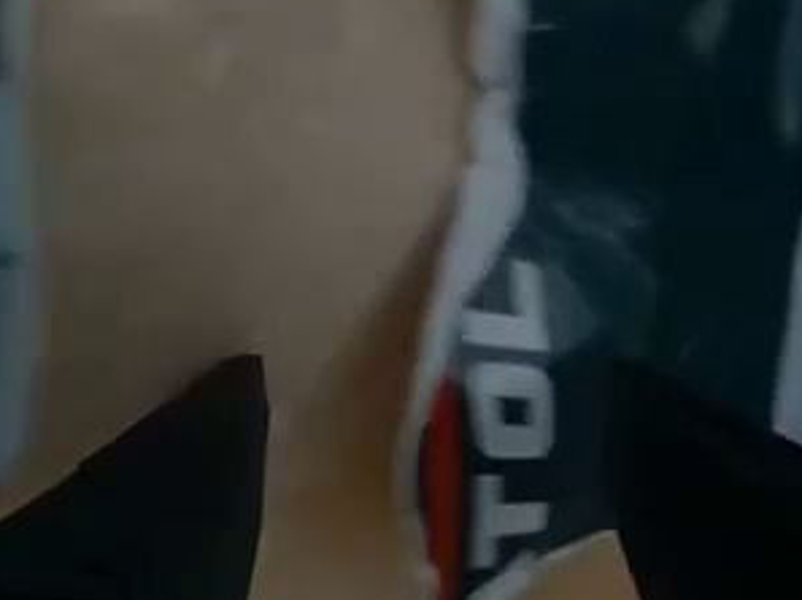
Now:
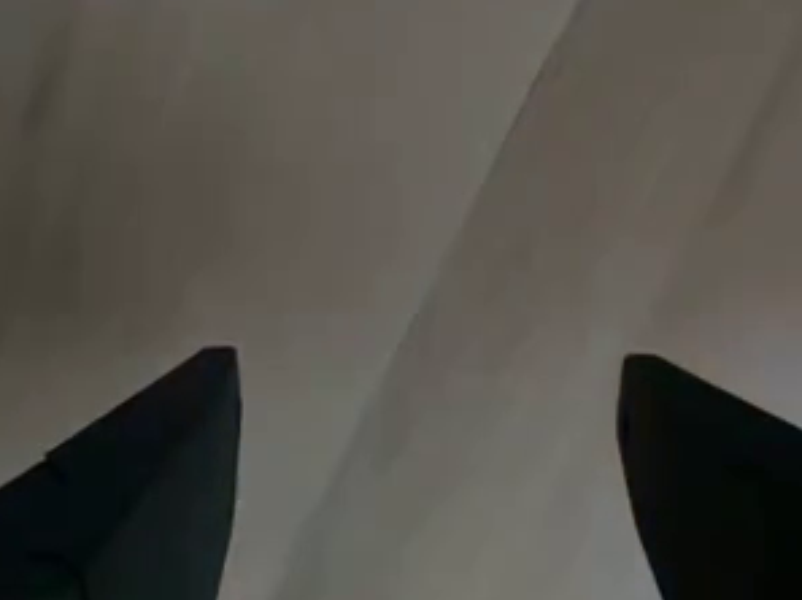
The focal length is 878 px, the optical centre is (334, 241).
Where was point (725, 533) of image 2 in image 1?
on the gripper
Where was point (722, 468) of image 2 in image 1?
on the gripper
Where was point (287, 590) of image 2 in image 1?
out of view
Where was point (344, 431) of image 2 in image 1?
out of view
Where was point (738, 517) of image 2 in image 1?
on the gripper
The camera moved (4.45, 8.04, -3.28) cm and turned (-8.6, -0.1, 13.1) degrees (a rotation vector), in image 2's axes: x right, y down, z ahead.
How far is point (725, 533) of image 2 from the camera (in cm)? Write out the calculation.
Same point in image 1: it moves with the camera, so can't triangulate
Estimated depth ≈ 7.9 cm
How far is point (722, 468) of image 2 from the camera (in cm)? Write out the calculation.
Same point in image 1: it moves with the camera, so can't triangulate
Estimated depth ≈ 7.9 cm
